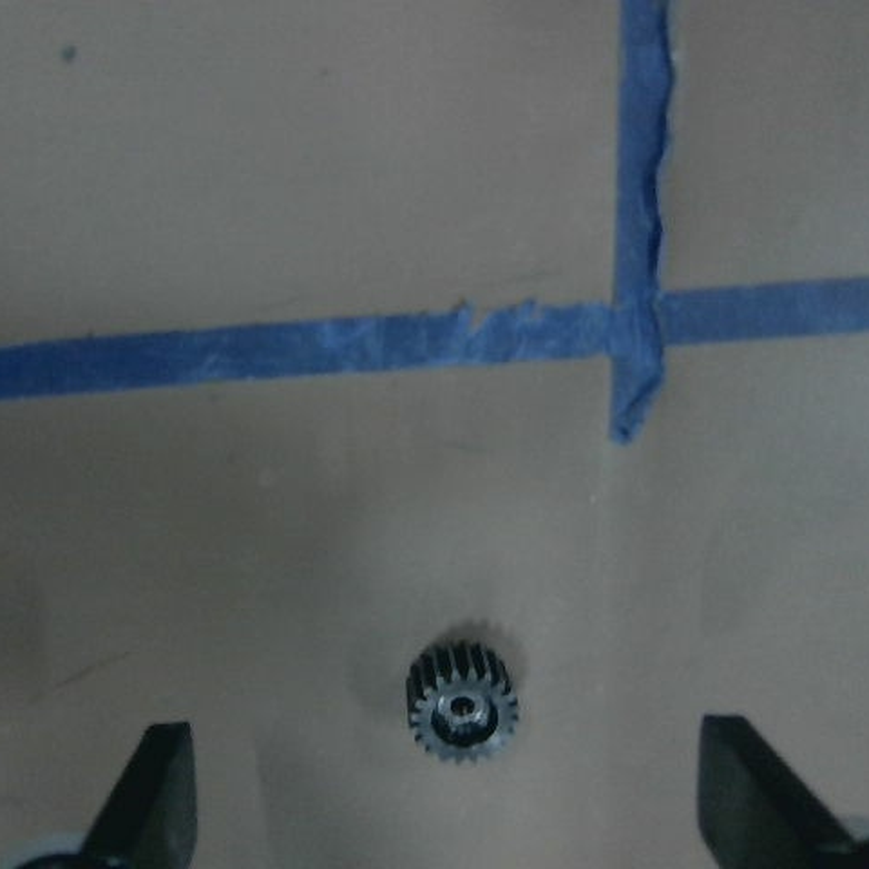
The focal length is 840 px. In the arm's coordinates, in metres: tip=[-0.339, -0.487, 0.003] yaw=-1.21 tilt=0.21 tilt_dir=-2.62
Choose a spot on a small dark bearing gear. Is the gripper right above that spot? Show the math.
Small dark bearing gear: pixel (464, 708)
Where the gripper would land: (437, 718)
Offset right in the image ≈ 0.005 m
Offset up in the image ≈ 0.000 m
Image right, in the arm's axes = (cos(yaw), sin(yaw)) = (cos(-1.21), sin(-1.21)) = (0.353, -0.936)
Image up, in the arm's axes = (-sin(yaw), cos(yaw)) = (0.936, 0.353)
Move = offset right · image right + offset up · image up = 0.005 · (0.353, -0.936) + 0.000 · (0.936, 0.353) = (0.002, -0.005) m
Target = tip + move = (-0.339, -0.487) + (0.002, -0.005) = (-0.337, -0.492) m
Length of the move = √(0.002² + (-0.005)²) = 0.005 m
Lined up (within 0.02 m)? 0.005 < 0.02, so yes
